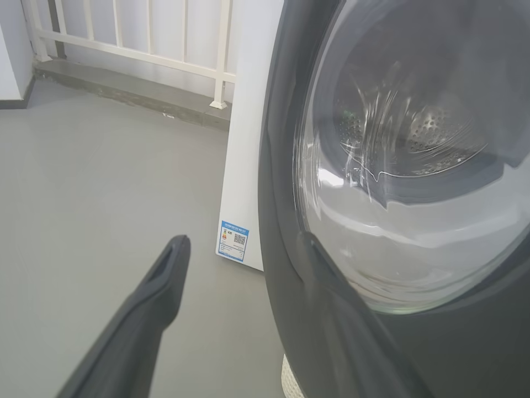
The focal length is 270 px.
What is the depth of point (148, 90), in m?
1.350
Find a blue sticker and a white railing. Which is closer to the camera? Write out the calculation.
Blue sticker: pixel (234, 240), depth: about 61.1 cm
White railing: pixel (147, 43), depth: about 124.7 cm
Compare the depths: 61.1 < 124.7
Closer to the camera: blue sticker
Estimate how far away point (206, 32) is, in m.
1.150
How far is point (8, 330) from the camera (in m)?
0.459
